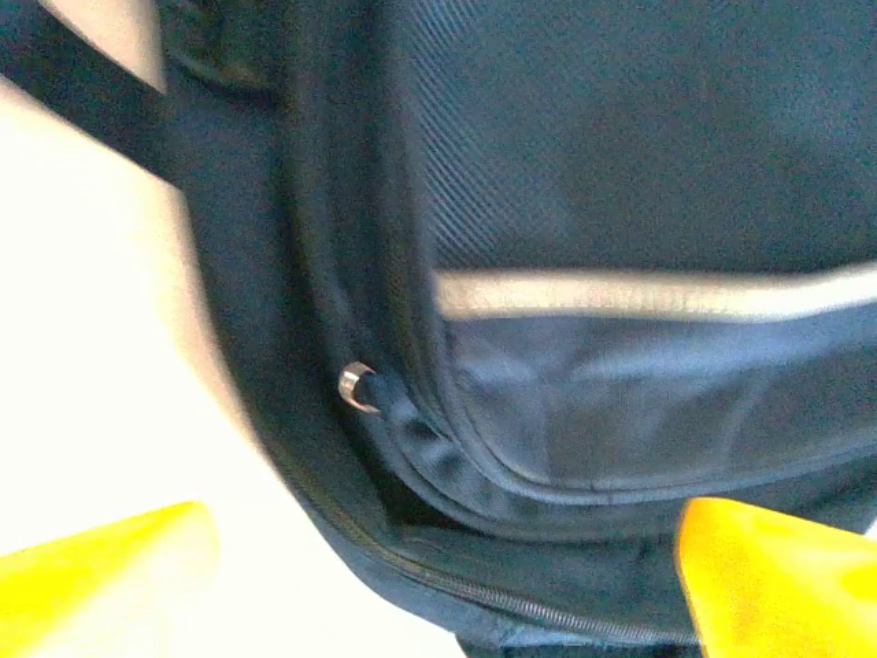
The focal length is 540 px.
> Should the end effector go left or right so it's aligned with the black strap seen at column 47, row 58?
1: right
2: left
2
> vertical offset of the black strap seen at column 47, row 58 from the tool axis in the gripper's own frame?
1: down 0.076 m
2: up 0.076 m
2
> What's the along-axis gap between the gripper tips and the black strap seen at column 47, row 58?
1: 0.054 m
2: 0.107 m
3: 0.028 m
2
